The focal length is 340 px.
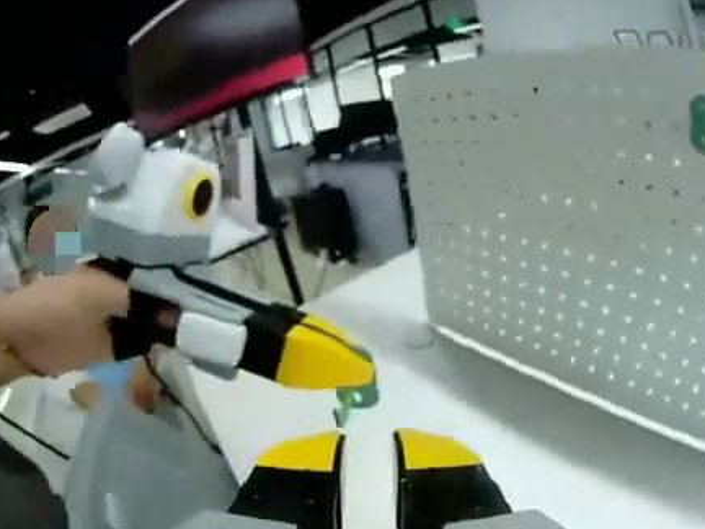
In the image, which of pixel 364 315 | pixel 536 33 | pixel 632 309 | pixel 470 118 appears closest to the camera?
pixel 632 309

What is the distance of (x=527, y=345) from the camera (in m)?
0.374

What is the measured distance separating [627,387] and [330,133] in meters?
2.886

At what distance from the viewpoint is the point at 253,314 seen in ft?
0.535

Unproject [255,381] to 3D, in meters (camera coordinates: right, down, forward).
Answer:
(-0.148, 0.175, 0.488)

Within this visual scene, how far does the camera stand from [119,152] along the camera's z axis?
0.471 ft

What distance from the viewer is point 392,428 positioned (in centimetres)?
36.5

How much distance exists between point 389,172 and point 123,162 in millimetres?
2294

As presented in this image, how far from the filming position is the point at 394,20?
355.0 centimetres

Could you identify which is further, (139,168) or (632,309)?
(632,309)

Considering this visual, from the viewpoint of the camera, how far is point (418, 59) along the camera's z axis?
3605 mm

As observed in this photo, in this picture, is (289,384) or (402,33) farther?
(402,33)

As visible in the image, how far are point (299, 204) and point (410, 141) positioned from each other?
2489 millimetres

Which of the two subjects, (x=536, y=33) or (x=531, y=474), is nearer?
(x=531, y=474)

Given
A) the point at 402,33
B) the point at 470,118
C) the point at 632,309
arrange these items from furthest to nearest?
the point at 402,33 → the point at 470,118 → the point at 632,309

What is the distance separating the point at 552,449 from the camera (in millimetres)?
279

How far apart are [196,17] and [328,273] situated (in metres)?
2.241

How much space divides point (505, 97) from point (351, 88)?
5.028m

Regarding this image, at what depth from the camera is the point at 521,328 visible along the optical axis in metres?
0.375

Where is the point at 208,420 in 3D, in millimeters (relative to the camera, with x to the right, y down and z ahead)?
(-208, 220, 426)

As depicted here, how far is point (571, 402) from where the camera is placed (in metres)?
0.323

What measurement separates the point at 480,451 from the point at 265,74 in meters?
0.727

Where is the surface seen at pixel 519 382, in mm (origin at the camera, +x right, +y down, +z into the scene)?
(207, 148, 377)
